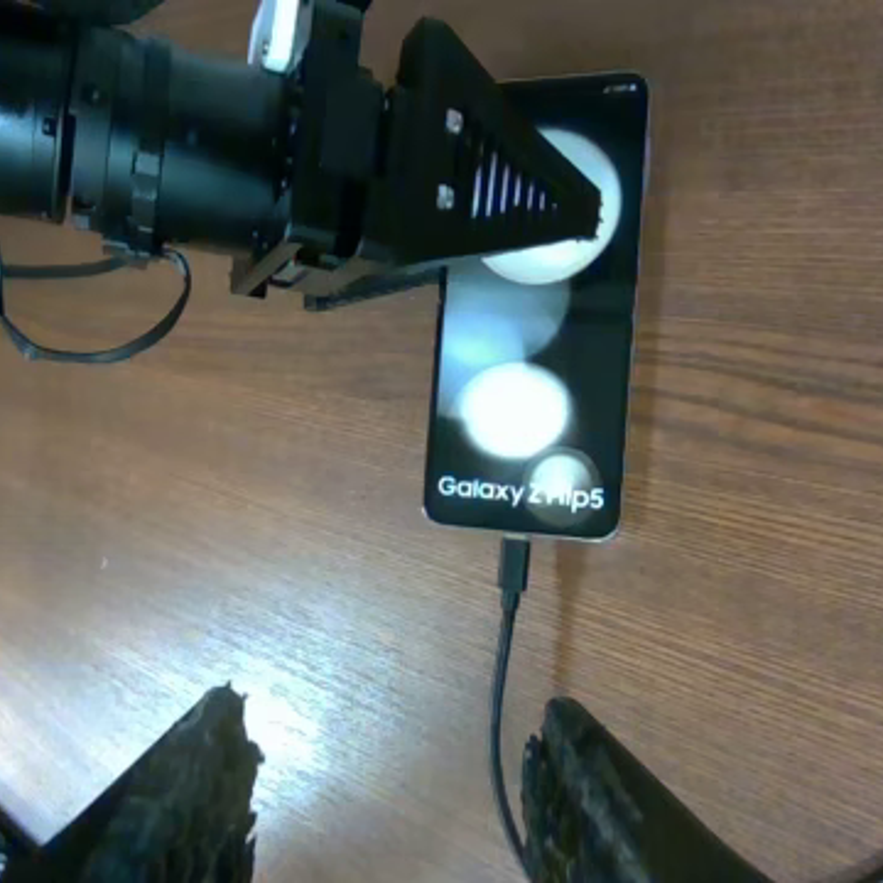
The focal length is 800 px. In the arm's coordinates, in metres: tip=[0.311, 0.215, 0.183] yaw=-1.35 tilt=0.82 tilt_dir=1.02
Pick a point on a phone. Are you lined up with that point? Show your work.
Phone: at (528, 432)
Going straight down, the gripper lands at: (778, 605)
Gap right in the picture: about -0.077 m
Gap up in the picture: about 0.057 m
Picture right, in the arm's axes = (cos(yaw), sin(yaw)) = (cos(-1.35), sin(-1.35)) = (0.219, -0.976)
Picture up, in the arm's axes = (-sin(yaw), cos(yaw)) = (0.976, 0.219)
Move = gap right * picture right + gap up * picture up = -0.077 * (0.219, -0.976) + 0.057 * (0.976, 0.219) = (0.039, 0.088) m
New position = tip + move = (0.311, 0.215) + (0.039, 0.088) = (0.350, 0.303) m
Length of the move = sqrt(0.039^2 + 0.088^2) = 0.096 m
Lined up (within 0.02 m)? 0.096 >= 0.02, so no
